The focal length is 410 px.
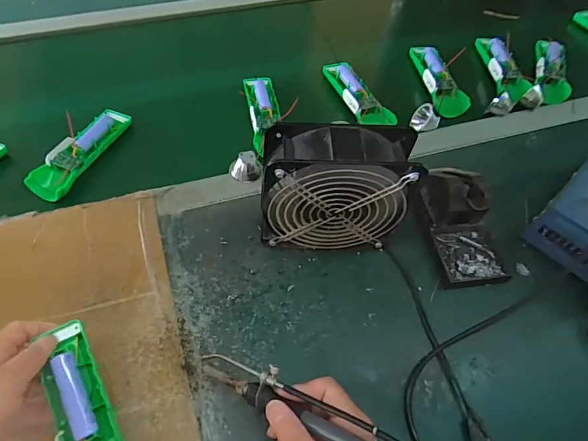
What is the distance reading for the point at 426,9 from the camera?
0.738 metres

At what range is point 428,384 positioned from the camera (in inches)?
15.90

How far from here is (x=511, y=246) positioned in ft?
1.557

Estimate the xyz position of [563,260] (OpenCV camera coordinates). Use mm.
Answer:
(264, 39, 431)

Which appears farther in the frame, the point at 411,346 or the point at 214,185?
the point at 214,185

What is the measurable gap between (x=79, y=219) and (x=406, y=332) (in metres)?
0.376

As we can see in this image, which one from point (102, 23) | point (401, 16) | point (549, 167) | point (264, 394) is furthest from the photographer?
point (401, 16)

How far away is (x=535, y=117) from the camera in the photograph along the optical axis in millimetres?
546

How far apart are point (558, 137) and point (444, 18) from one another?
0.316 metres

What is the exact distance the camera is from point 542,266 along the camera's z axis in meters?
0.449

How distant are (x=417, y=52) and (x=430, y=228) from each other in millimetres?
290

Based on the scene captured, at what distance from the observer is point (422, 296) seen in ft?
1.481

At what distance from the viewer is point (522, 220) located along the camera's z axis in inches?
19.11

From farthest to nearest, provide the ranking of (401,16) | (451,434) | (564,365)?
(401,16), (564,365), (451,434)

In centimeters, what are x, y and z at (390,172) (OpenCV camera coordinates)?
(8.3, -4.2, 36.9)

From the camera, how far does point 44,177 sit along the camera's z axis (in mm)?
477

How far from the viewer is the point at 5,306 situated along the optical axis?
1.323ft

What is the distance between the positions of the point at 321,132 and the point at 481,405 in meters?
0.296

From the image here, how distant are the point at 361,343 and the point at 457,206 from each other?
17.2 cm

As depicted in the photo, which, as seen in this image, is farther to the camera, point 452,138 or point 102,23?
point 102,23

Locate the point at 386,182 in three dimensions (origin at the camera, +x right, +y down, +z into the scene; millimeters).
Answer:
(81, -34, 376)

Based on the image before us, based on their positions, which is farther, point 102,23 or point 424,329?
point 102,23

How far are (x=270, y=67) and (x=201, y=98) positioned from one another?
0.532 feet
